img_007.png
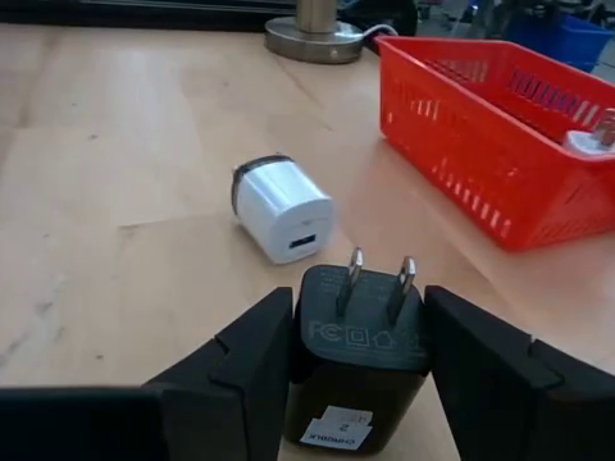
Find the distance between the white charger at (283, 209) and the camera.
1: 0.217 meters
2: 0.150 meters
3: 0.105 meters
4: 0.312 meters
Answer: 2
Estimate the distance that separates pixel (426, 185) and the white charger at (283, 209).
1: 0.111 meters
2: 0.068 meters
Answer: 1
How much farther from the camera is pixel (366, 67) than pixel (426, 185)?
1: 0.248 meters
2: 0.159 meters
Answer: 2
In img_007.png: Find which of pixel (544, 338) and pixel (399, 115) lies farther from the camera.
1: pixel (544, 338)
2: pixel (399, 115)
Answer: 2
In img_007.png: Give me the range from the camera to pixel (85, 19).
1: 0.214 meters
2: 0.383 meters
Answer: 2
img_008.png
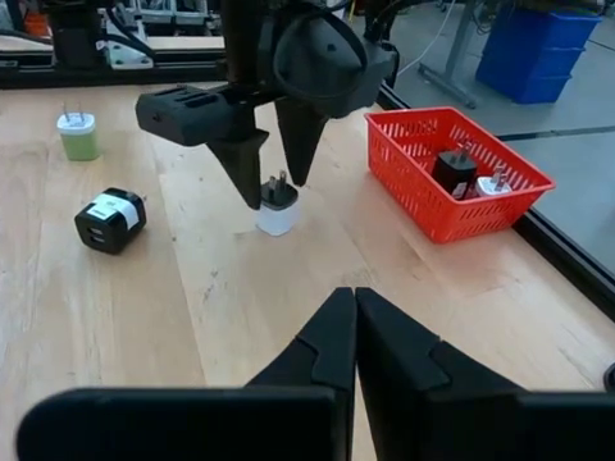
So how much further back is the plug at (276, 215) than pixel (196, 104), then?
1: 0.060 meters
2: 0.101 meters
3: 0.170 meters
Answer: 2
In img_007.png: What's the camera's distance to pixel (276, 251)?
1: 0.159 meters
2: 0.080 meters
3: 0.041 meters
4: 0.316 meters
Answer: 1
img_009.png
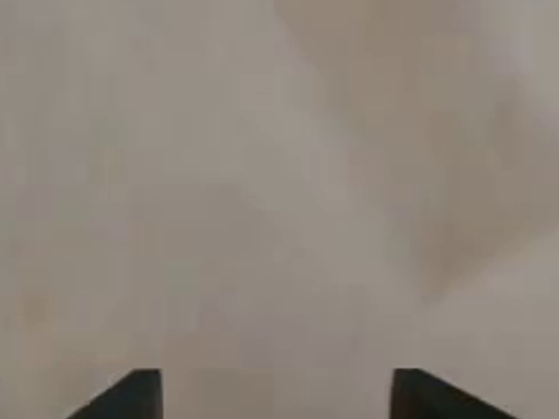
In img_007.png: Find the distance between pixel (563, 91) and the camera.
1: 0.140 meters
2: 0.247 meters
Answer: 2
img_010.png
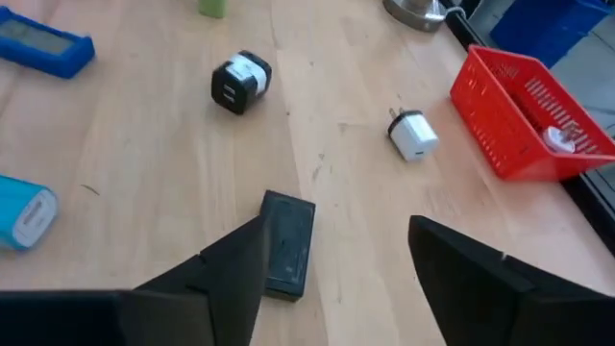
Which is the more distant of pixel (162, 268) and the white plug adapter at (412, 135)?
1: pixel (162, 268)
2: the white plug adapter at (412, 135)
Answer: 2
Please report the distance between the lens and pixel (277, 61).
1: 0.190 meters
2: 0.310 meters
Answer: 2
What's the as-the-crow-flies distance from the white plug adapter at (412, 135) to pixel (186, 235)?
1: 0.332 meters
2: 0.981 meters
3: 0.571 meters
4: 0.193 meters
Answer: 4
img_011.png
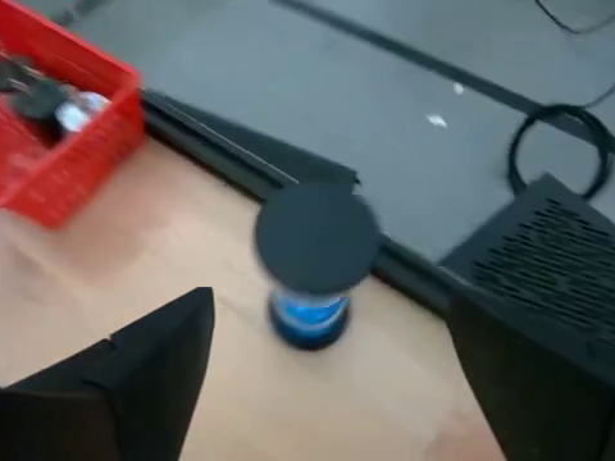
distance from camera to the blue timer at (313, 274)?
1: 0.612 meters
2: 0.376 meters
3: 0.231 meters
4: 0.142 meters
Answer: 4
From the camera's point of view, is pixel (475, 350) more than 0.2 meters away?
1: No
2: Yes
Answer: 1
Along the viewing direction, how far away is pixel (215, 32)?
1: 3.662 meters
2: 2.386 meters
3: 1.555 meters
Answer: 3
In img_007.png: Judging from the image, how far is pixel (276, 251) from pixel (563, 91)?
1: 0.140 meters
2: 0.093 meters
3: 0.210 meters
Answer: 3
